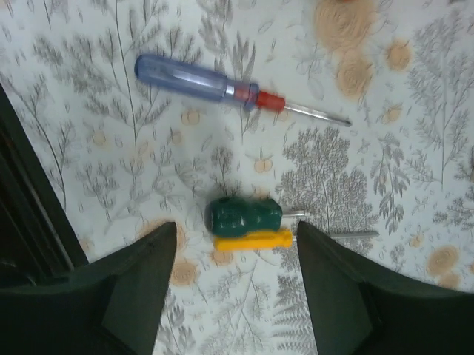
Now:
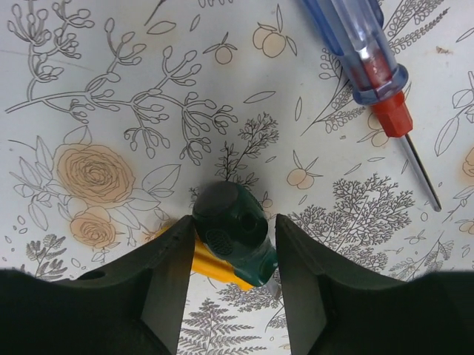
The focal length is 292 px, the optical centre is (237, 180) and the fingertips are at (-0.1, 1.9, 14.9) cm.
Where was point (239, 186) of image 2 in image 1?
[234, 193]
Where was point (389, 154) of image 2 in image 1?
[295, 118]
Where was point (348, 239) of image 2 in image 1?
[324, 178]
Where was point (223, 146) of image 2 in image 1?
[210, 178]
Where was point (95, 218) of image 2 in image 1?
[177, 265]
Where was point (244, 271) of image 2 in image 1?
[267, 228]
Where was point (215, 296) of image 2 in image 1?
[281, 271]
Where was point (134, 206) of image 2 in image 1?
[192, 243]
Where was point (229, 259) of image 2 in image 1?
[252, 228]
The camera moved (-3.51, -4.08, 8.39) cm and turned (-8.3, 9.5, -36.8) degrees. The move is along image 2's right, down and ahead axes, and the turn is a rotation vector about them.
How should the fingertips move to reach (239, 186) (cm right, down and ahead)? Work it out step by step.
In image 1: (234, 193)
Lens distortion: small
Without the rotation = (234, 193) rotated by (8.3, -9.5, 36.8) degrees = (194, 133)
Parallax in y = 133 - 186 = -53 px
Pixels from centre = 133 - 180 = -47 px
Depth = (focal length * move down - pixels from centre * move ahead) / parallax = (292 * (-4.08) - (-47) * 8.39) / (-53) = (-1191.36 - (-394.33)) / (-53) = -797.03 / (-53) = 15.0 cm
Right of the camera = (x - centre x) * depth / focal length = (239 - 237) * 15.0 / 292 = 0.1 cm
Down from the camera = (y - centre y) * depth / focal length = (186 - 180) * 15.0 / 292 = 0.3 cm
From the fingertips = (right, down, depth) - fingertips = (0.1, 0.3, 15.0) - (-0.1, 1.9, 14.9) = (0.2, -1.6, 0.1) cm
Between the fingers? maybe
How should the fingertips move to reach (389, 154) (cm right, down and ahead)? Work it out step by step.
In image 1: (295, 118)
Lens distortion: small
Without the rotation = (295, 118) rotated by (8.3, -9.5, 36.8) degrees = (289, 111)
Parallax in x = 289 - 389 = -100 px
Pixels from centre = 289 - 237 = 52 px
Depth = (focal length * move right - pixels from centre * move ahead) / parallax = (292 * (-3.51) - 52 * 8.39) / (-100) = (-1024.92 - 436.28) / (-100) = -1461.2 / (-100) = 14.6 cm
Right of the camera = (x - centre x) * depth / focal length = (389 - 237) * 14.6 / 292 = 7.6 cm
Down from the camera = (y - centre y) * depth / focal length = (154 - 180) * 14.6 / 292 = -1.3 cm
From the fingertips = (right, down, depth) - fingertips = (7.6, -1.3, 14.6) - (-0.1, 1.9, 14.9) = (7.7, -3.2, -0.3) cm
Between the fingers? no
